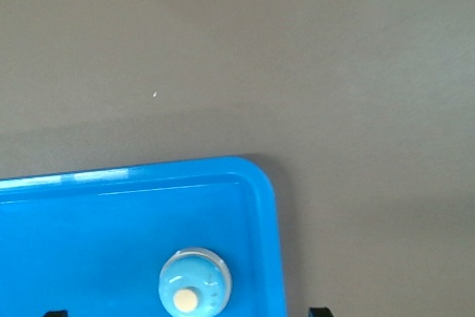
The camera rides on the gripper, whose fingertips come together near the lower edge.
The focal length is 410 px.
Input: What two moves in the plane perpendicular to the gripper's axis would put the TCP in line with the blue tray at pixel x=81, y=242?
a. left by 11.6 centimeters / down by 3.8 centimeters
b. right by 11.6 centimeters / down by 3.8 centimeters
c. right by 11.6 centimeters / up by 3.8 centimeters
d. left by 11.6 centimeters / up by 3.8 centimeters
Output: a
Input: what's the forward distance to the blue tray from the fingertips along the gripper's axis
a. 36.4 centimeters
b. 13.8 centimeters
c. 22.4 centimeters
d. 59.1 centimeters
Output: c
